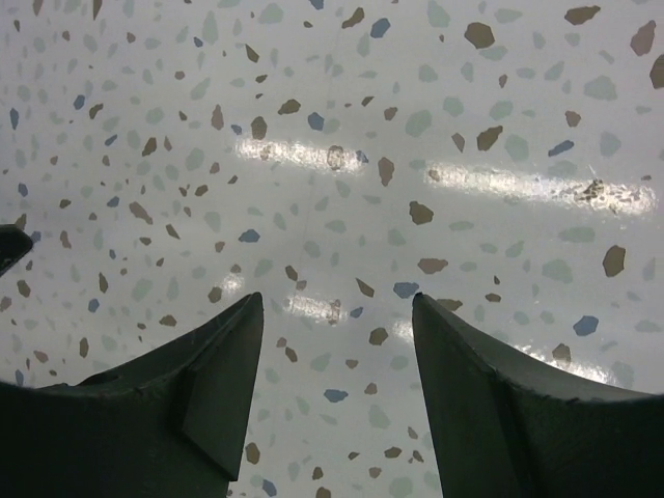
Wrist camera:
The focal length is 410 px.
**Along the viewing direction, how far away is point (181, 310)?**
36.4cm

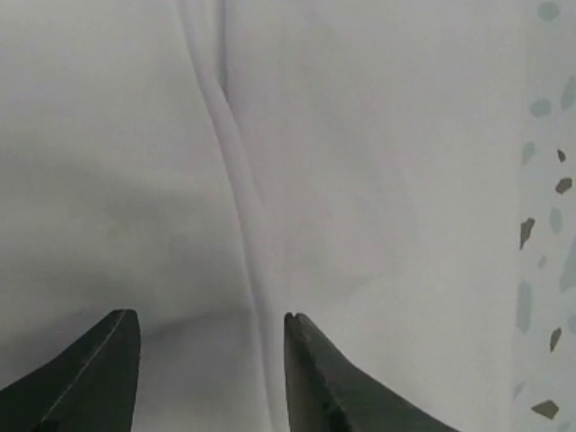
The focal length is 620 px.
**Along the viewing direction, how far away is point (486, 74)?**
22.4cm

